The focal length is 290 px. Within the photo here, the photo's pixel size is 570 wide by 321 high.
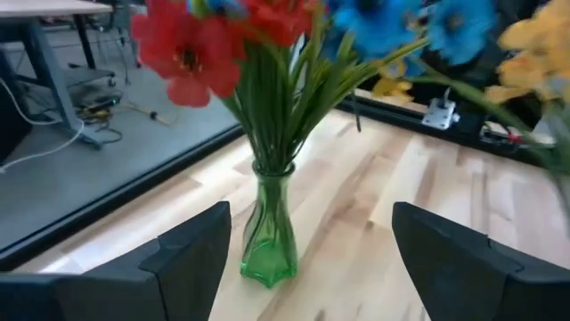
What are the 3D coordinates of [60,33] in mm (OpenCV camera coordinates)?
(-2615, -1490, 3281)

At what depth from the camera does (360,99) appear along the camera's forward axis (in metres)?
0.70

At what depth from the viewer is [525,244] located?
362mm

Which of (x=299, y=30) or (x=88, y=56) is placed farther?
(x=88, y=56)

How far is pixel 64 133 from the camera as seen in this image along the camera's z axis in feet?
7.13

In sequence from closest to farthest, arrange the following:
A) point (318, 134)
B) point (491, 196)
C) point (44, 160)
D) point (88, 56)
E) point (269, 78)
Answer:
point (269, 78) < point (491, 196) < point (318, 134) < point (44, 160) < point (88, 56)

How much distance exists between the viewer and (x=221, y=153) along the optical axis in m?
0.49

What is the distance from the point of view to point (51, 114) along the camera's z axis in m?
2.27

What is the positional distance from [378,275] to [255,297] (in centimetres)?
13.3

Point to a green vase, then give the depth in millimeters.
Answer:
(271, 226), 267 millimeters

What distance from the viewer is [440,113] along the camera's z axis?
64.6cm

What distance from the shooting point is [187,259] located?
0.07m

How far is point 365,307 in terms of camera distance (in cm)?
28.0

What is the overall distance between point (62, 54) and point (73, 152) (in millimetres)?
2024

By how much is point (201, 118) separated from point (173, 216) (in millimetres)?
2303

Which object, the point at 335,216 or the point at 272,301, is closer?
the point at 272,301

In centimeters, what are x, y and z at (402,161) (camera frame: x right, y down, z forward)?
(20.3, -0.2, 51.0)

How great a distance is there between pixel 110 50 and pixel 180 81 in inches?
165.71
